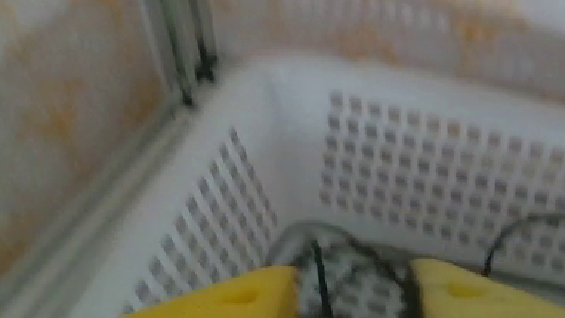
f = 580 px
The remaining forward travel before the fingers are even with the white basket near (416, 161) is 19cm.
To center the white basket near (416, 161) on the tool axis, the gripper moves 4cm to the right and 10cm down.
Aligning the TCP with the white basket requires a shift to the right.
